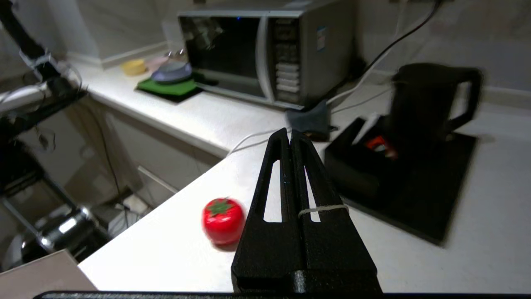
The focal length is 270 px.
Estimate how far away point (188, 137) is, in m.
0.79
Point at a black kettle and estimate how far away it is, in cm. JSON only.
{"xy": [419, 126], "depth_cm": 55.4}
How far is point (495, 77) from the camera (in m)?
0.75
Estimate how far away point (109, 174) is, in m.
1.68
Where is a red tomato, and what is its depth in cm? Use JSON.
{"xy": [224, 220], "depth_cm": 43.1}
